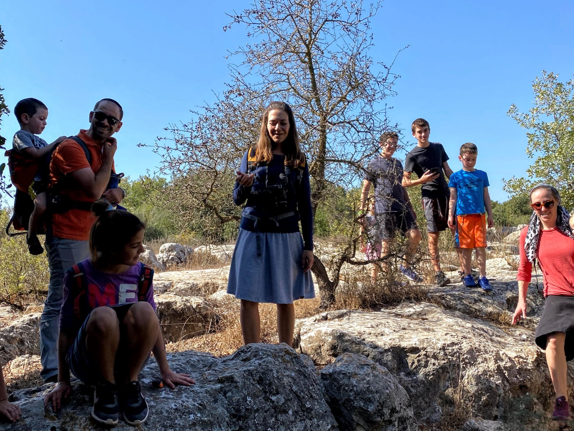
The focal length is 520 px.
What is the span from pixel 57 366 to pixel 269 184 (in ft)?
6.40

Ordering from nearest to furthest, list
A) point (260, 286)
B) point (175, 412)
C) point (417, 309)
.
point (175, 412)
point (260, 286)
point (417, 309)

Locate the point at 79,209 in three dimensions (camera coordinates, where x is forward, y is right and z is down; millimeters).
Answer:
(3328, -1357, -42)

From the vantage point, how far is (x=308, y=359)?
125 inches

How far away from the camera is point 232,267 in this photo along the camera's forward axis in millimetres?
4217

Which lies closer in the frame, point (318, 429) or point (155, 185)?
point (318, 429)

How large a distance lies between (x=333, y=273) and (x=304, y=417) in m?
3.67

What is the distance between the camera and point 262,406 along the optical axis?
8.73 feet

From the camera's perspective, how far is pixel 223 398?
260 centimetres

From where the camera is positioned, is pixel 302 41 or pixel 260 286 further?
pixel 302 41

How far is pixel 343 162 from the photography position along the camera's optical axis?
20.0 feet

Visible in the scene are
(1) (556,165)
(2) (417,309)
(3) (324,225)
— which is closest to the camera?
(2) (417,309)

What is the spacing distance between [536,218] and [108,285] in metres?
3.60

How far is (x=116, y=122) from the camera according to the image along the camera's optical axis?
11.4 feet

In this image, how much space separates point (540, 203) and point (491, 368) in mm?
1518

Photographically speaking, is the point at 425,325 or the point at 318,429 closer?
the point at 318,429

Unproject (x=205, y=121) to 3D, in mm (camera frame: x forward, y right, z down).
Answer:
(5916, -938, -1087)

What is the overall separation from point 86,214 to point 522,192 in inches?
475

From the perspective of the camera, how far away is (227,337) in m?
5.78

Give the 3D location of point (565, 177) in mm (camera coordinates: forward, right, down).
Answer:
(12375, 6579, -904)

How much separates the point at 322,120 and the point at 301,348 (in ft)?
8.55

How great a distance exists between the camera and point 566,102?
506 inches

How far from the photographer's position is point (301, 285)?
13.7ft
